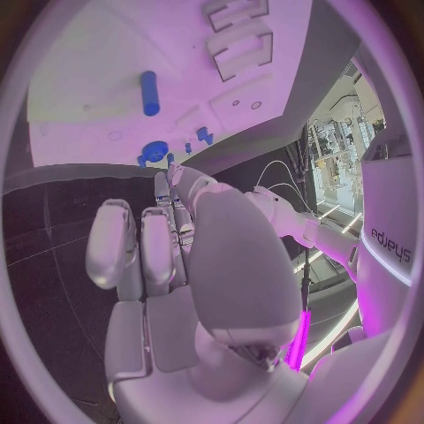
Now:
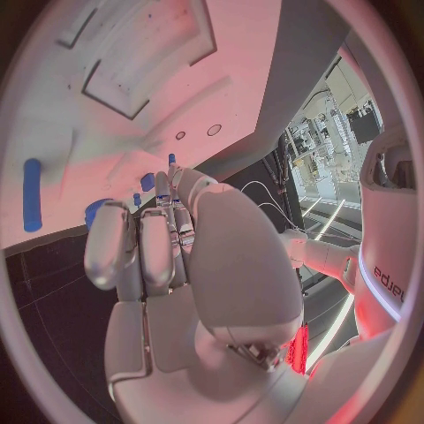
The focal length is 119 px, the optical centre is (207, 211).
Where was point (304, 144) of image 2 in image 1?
[328, 146]
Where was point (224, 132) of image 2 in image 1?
[261, 109]
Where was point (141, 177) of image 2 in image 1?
[198, 129]
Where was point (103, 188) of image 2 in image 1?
[168, 129]
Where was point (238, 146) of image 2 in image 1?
[268, 125]
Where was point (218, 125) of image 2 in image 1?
[259, 102]
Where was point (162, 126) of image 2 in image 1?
[228, 93]
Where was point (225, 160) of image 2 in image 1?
[256, 136]
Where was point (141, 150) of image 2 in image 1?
[209, 105]
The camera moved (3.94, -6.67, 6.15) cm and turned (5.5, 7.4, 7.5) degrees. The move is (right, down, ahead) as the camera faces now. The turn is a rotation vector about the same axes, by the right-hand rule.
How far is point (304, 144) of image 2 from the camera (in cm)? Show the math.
Match in image 1: (328, 146)
Lens distortion: too large to triangulate
Depth ≈ 239.8 cm
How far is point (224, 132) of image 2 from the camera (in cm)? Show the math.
Match in image 1: (261, 109)
Lens distortion: too large to triangulate
Depth ≈ 17.8 cm
